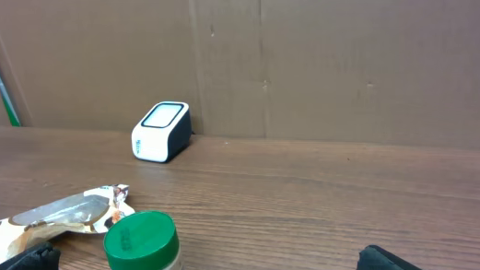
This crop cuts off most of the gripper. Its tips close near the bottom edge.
The forward offset of the green-lidded jar at pixel (x=141, y=241) from the gripper's fingertips along the approach axis is 13.4 centimeters.
The left/right gap between the gripper fingers and the green-lidded jar at pixel (x=141, y=241) measures 6.7 centimeters to the left.
